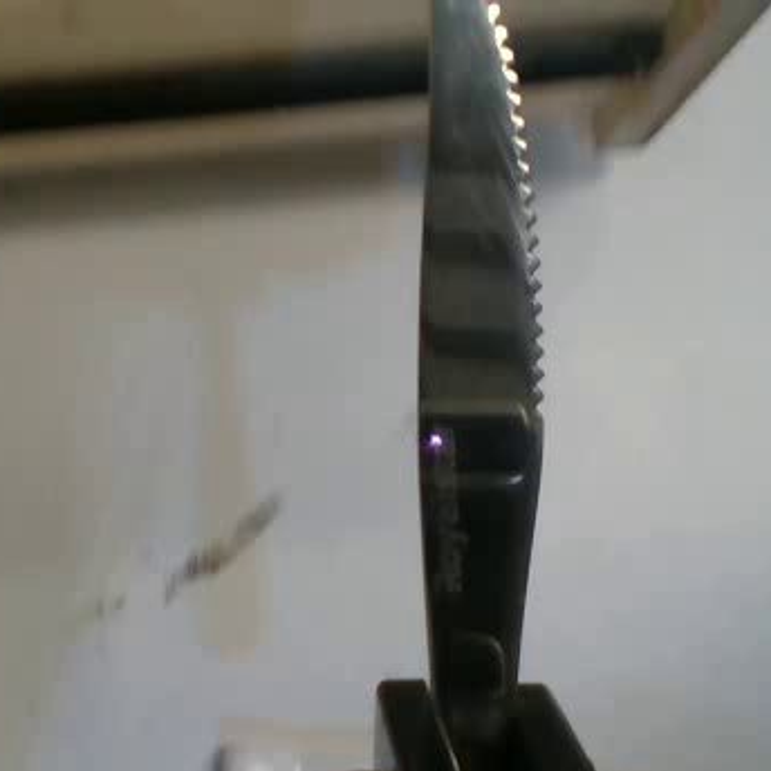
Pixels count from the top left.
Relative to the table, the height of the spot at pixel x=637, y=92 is 5.4cm.
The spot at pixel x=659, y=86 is 5.9cm above the table.
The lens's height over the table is 41.3cm.
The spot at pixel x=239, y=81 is 7.4cm above the table.
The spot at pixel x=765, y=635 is 0.0cm above the table.
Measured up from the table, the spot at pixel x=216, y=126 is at 5.7cm.
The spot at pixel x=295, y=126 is 4.9cm above the table.
